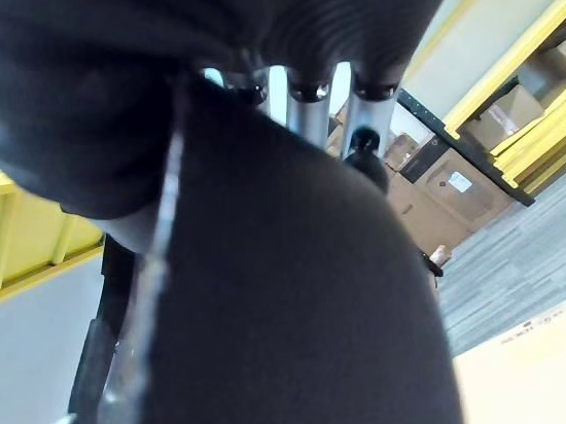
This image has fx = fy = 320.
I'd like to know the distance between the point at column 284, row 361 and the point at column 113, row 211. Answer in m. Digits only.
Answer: 0.046
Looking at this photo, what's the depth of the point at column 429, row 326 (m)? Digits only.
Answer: 0.063
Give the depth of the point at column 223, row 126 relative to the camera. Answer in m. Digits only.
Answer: 0.064
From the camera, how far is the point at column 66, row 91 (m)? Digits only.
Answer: 0.050
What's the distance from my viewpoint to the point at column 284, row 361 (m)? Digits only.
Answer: 0.045
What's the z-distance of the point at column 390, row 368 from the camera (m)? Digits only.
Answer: 0.055
